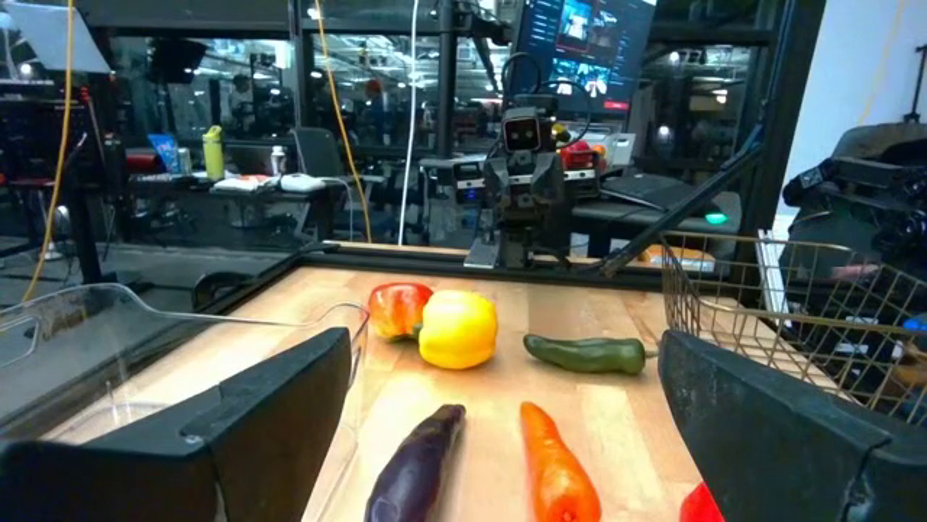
Input: If the photo were read like a map with north at the top, which of the red bell pepper at pixel <397, 297> or the carrot would be further south?
Output: the carrot
Input: To make space for a caption beside the carrot, away from the long shiny eggplant, should the image be padded on the left or right edge?
Output: right
Input: Which way does the red bell pepper at pixel <397, 297> slide in the picture if it's pulled away from the carrot, right or left?
Output: left
